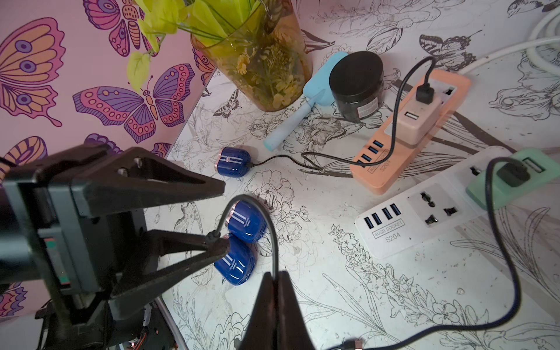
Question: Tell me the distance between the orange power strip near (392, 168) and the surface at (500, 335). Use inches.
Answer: Approx. 6.4 inches.

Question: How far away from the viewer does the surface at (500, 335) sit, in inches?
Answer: Approx. 6.9 inches.

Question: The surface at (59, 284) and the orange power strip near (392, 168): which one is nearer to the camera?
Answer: The surface at (59, 284).

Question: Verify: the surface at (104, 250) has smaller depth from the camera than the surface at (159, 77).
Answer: Yes.

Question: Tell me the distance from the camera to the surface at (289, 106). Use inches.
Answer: Approx. 15.4 inches.

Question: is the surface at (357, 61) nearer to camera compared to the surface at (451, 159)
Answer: No.

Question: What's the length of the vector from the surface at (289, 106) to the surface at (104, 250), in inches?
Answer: Approx. 13.5 inches.

